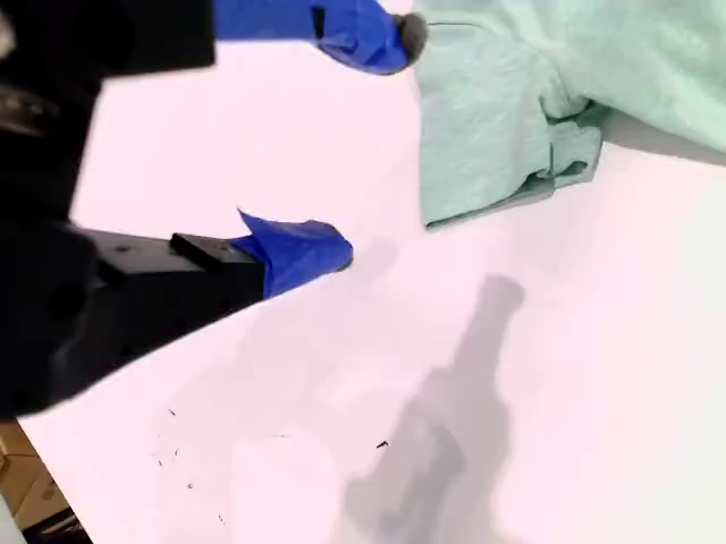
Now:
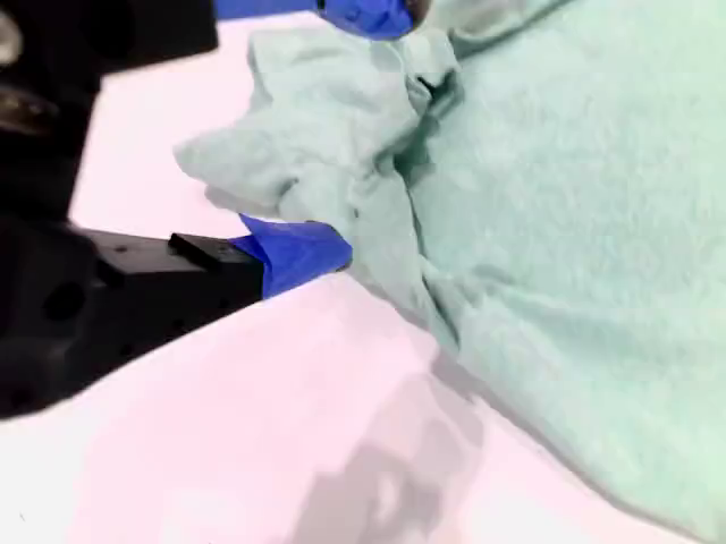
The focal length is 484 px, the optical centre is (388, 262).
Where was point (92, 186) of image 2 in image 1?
[201, 97]
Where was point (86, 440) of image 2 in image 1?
[225, 347]
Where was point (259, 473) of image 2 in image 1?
[429, 382]
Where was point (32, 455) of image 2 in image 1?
[168, 361]
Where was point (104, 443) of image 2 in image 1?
[245, 350]
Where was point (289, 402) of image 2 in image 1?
[461, 312]
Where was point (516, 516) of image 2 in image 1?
out of view
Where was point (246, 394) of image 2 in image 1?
[405, 304]
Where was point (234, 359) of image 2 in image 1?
[387, 268]
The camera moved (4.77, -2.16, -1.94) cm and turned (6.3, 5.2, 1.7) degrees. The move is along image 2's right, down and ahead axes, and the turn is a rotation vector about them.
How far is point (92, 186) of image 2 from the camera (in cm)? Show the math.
Same point in image 1: (201, 97)
Lens distortion: too large to triangulate
Estimated depth ~ 33.5 cm
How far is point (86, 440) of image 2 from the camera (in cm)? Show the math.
Same point in image 1: (225, 347)
Lens distortion: too large to triangulate
Estimated depth ~ 24.2 cm
